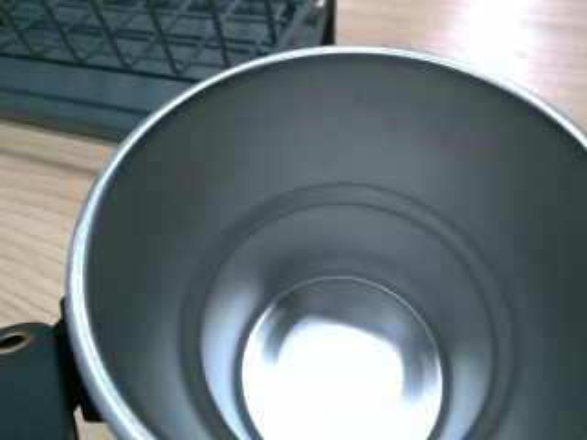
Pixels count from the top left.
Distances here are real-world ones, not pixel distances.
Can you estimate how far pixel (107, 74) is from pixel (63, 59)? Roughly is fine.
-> 3 cm
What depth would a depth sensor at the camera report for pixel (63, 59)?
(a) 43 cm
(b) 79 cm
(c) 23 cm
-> c
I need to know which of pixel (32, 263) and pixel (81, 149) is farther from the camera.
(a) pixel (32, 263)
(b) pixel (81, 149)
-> b
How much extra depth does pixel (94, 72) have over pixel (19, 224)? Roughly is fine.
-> 3 cm
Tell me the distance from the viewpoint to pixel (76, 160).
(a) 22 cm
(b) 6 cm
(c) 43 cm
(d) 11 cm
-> a
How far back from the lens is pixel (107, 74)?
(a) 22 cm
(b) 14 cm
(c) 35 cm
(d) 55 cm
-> a
